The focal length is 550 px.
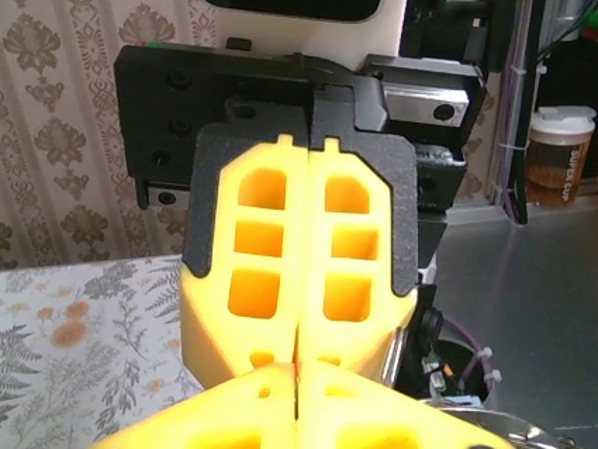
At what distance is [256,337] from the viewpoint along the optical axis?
0.110 metres

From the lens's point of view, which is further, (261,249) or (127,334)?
(127,334)

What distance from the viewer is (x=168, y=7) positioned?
63.9 cm

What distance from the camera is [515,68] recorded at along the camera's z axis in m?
0.710

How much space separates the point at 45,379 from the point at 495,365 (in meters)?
0.483

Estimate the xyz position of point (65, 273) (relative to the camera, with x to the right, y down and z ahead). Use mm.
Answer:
(-319, 67, 745)

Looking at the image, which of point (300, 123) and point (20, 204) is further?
point (20, 204)

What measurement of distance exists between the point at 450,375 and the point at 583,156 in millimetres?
409

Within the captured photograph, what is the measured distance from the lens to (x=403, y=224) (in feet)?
0.407

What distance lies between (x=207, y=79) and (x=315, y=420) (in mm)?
93

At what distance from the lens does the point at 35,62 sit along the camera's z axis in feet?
2.165

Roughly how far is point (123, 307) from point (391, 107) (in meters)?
0.602

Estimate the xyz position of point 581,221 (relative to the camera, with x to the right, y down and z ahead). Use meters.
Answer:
(0.403, -0.005, 0.788)

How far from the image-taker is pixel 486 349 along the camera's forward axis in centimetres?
59.0

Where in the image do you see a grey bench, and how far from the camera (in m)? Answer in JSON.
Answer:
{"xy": [562, 314], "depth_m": 0.644}

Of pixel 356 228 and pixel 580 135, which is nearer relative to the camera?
pixel 356 228

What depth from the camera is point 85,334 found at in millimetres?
651

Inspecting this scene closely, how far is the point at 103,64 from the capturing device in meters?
0.670
